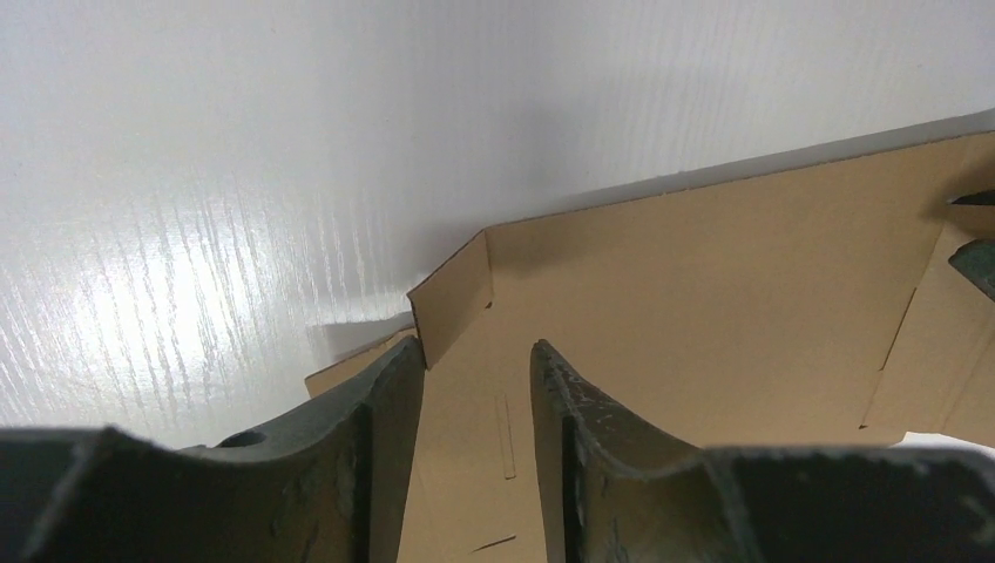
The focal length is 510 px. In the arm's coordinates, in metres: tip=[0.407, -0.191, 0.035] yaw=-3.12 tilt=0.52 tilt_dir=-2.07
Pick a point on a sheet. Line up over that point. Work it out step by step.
Sheet: at (726, 293)
Going straight down, the gripper lands at: (470, 332)
Error right in the picture ≈ 0.104 m
Error up in the picture ≈ -0.005 m (as if seen from straight overhead; perspective puts the point's pixel above the landing spot)
Picture right, in the arm's axes = (cos(yaw), sin(yaw)) = (cos(-3.12), sin(-3.12)) = (-1.000, -0.022)
Picture up, in the arm's axes = (-sin(yaw), cos(yaw)) = (0.022, -1.000)
Move = error right * picture right + error up * picture up = 0.104 * (-1.000, -0.022) + (-0.005) * (0.022, -1.000) = (-0.104, 0.003) m
Target = tip + move = (0.407, -0.191) + (-0.104, 0.003) = (0.303, -0.188) m
Length of the move = sqrt((-0.104)^2 + 0.003^2) = 0.104 m
Already lined up (within 0.02 m)? 0.104 >= 0.02, so no
